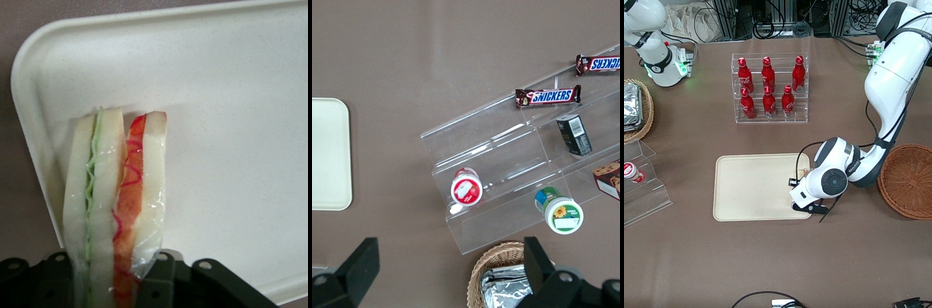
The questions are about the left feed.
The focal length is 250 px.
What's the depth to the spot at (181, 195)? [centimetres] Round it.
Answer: around 19cm
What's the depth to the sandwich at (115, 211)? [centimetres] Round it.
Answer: around 10cm
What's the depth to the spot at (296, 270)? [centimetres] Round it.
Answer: around 26cm
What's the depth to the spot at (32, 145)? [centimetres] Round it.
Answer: around 14cm
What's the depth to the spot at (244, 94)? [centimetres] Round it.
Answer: around 17cm
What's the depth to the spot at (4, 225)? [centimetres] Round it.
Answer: around 16cm
